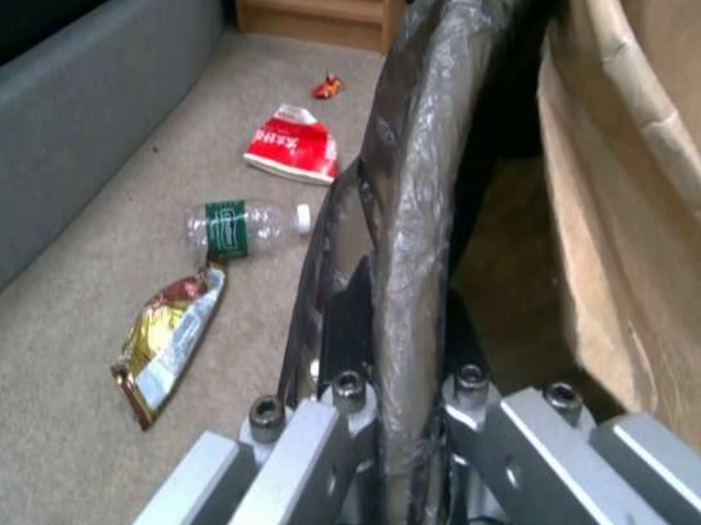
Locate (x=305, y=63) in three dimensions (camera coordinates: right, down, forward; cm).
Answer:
(-10.9, -36.6, 103.3)

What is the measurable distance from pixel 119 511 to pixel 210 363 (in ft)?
0.500

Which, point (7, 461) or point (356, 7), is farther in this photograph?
point (356, 7)

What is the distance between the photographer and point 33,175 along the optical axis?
0.580 meters

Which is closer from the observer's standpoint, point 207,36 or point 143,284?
point 143,284

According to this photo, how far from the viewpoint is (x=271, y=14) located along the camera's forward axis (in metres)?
1.139

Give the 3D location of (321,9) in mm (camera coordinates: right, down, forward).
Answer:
(-74, -495, 1102)

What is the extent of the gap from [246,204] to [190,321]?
6.67 inches

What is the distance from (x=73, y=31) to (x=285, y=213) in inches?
14.51

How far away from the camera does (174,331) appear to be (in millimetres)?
510

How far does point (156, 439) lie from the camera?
0.460 m

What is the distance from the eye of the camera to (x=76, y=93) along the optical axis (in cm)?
62.5

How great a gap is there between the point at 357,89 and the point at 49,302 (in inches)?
26.57

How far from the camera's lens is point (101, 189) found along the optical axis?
2.318 ft

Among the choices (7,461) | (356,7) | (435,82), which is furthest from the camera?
(356,7)

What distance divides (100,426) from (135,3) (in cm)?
54.2

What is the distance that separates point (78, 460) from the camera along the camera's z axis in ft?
1.439

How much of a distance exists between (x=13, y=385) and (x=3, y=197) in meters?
0.190

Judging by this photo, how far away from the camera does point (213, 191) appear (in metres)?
0.720

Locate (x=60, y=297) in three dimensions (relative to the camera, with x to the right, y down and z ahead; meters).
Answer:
(-0.392, 0.035, 0.567)

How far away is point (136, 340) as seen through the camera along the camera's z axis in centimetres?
49.4

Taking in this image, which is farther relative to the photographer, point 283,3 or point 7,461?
point 283,3

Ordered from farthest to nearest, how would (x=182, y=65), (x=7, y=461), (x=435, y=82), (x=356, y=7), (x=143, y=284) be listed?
1. (x=356, y=7)
2. (x=182, y=65)
3. (x=143, y=284)
4. (x=7, y=461)
5. (x=435, y=82)
